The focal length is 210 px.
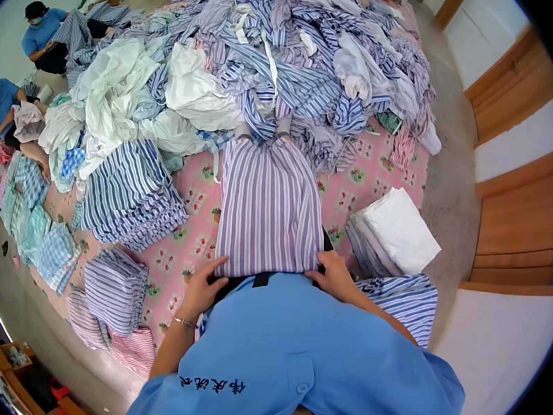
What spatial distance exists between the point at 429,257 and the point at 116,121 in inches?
54.37

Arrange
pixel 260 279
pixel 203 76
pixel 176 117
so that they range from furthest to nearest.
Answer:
pixel 176 117 → pixel 203 76 → pixel 260 279

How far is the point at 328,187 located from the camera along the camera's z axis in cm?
91.3

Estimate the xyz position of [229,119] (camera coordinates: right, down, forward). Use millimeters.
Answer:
(-184, -355, 786)

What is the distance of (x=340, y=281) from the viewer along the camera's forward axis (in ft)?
1.339

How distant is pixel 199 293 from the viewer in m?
0.382

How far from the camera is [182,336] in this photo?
33.2 centimetres

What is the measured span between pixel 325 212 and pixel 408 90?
0.789 meters

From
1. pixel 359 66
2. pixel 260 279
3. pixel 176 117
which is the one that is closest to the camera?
pixel 260 279

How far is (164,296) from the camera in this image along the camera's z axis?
79.3cm

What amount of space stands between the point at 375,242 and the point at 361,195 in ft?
0.951

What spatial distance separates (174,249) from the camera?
2.705ft

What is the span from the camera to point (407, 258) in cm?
63.1

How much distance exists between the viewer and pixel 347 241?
0.890 m

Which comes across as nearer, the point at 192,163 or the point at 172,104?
the point at 172,104

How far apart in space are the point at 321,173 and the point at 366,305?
653mm

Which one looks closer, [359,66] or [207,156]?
[359,66]

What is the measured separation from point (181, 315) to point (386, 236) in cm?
66.7

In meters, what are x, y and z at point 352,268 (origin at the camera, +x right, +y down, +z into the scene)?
(0.344, 0.275, 0.888)

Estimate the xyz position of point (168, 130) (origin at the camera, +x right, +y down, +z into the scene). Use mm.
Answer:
(-451, -328, 773)

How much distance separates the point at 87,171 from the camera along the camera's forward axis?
69.9 centimetres

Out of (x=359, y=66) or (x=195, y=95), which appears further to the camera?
(x=195, y=95)

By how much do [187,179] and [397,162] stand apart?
104.2cm
